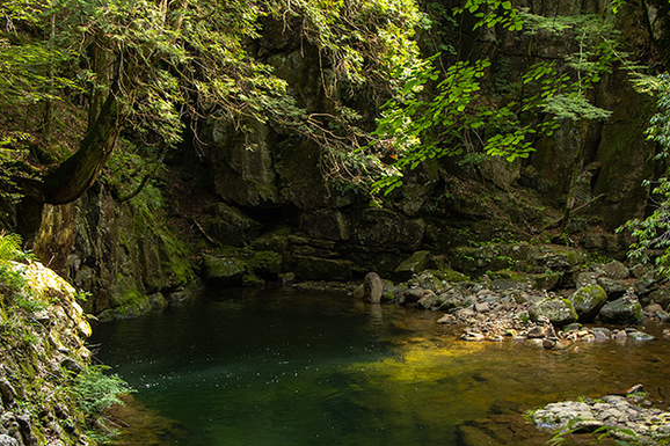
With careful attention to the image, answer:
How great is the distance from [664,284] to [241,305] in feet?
41.5

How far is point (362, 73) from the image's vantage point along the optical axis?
12943 mm

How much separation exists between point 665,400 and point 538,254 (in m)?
13.2

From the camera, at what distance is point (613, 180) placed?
24579mm

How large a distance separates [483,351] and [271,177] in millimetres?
12736

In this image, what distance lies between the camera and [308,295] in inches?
856

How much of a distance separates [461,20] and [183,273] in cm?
1589

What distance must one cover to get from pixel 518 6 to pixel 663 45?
89.5 ft

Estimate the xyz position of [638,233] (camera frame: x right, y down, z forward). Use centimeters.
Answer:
(330, 14, 706)

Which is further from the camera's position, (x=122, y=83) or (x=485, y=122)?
(x=122, y=83)

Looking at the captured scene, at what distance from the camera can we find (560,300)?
1707 centimetres

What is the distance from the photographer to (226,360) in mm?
12816

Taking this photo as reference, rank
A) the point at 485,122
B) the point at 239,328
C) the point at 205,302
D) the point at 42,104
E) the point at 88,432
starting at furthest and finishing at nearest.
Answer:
the point at 205,302 > the point at 239,328 > the point at 42,104 > the point at 88,432 > the point at 485,122

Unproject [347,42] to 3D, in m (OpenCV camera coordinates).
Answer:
(0.24, -3.90, 14.13)

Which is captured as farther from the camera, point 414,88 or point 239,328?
point 239,328

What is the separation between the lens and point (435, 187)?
25026 mm

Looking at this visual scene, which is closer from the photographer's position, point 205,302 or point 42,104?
point 42,104

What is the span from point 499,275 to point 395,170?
702 inches

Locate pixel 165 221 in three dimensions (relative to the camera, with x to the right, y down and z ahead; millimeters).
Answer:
(-5965, 7, 21817)

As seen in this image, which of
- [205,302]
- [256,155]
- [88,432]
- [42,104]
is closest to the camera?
[88,432]

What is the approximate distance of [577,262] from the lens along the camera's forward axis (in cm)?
2219

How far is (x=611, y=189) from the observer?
24.6 m

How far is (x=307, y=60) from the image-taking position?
23.1m
